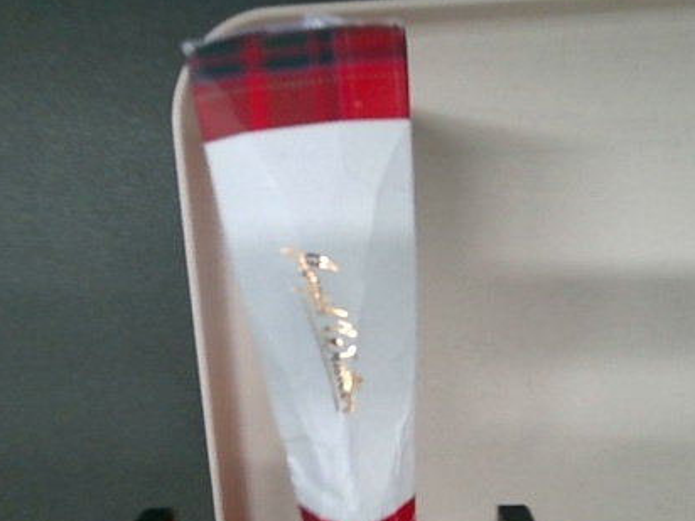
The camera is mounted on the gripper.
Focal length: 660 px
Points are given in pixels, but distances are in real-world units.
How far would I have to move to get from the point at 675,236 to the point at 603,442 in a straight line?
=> 78 mm.
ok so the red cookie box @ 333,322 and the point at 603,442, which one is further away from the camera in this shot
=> The point at 603,442.
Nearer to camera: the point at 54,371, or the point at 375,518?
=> The point at 375,518.
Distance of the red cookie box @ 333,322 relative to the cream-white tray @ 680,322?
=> 161 mm.
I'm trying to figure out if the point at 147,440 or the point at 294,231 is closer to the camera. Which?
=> The point at 294,231.
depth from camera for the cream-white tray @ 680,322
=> 225 mm.
